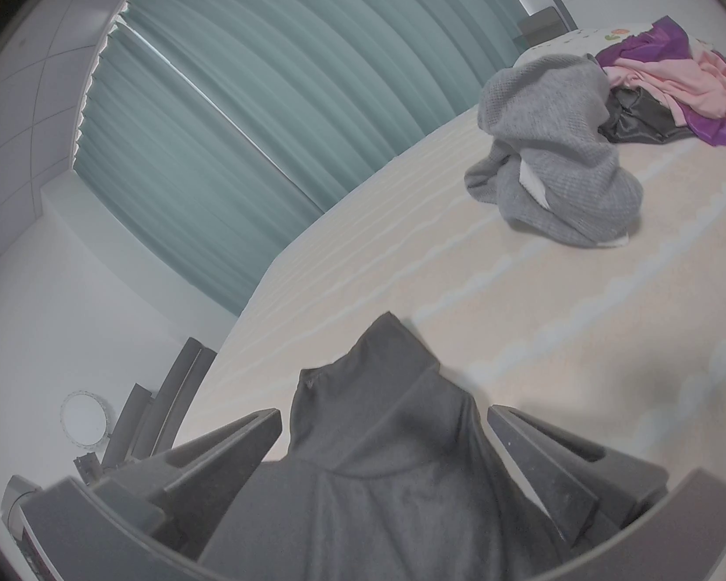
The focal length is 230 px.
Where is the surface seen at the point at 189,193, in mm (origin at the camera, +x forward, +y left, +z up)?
(1507, 1400, 780)

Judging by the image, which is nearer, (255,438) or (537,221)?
(255,438)

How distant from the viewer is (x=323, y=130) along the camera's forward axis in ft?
3.794

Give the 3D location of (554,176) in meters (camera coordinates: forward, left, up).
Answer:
(0.118, -0.133, 0.082)

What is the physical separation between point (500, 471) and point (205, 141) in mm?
1981

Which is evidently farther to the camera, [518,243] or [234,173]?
[234,173]

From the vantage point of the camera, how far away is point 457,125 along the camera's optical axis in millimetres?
643

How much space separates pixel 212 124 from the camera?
45.33 inches

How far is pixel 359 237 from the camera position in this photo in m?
0.479

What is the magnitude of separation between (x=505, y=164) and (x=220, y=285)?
2560 mm

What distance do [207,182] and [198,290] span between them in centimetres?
125.9

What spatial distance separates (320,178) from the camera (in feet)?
4.440

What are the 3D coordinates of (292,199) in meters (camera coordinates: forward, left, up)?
(1.476, 0.490, 0.625)

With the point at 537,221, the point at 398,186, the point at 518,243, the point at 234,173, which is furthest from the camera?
the point at 234,173

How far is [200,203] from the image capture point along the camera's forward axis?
1.563 meters

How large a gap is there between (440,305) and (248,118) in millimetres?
1617

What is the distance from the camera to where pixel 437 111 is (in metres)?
1.014

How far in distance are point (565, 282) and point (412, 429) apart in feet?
0.471

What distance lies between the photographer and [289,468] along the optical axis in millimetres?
177

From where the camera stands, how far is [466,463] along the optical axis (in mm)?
94

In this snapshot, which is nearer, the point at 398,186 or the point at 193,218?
the point at 398,186

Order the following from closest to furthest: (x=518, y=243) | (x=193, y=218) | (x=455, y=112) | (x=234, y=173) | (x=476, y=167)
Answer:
1. (x=518, y=243)
2. (x=476, y=167)
3. (x=455, y=112)
4. (x=234, y=173)
5. (x=193, y=218)

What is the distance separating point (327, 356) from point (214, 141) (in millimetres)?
1752
